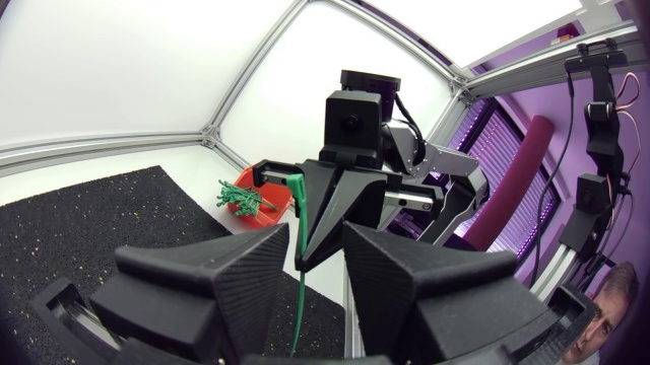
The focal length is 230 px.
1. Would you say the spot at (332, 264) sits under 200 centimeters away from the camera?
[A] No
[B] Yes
B
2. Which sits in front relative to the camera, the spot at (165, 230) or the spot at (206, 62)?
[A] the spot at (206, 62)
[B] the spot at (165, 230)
B
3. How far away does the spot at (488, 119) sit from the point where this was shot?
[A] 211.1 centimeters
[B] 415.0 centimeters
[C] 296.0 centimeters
A
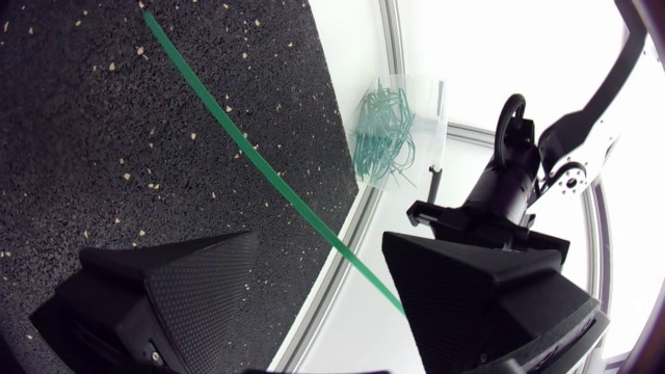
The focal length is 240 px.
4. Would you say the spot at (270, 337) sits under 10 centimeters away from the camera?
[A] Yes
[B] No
B
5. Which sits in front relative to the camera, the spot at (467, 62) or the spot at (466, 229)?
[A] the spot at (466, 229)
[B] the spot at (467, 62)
A
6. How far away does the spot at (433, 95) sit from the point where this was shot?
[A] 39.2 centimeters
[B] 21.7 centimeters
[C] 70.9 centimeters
A
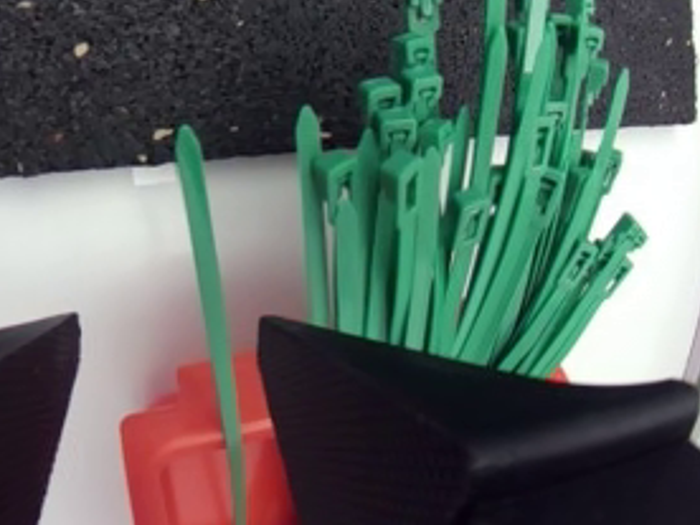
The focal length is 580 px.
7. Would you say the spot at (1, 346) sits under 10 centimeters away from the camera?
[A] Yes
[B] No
A
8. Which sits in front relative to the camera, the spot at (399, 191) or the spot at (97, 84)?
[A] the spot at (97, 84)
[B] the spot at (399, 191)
B
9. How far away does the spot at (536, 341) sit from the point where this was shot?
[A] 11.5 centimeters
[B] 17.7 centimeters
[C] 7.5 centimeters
B
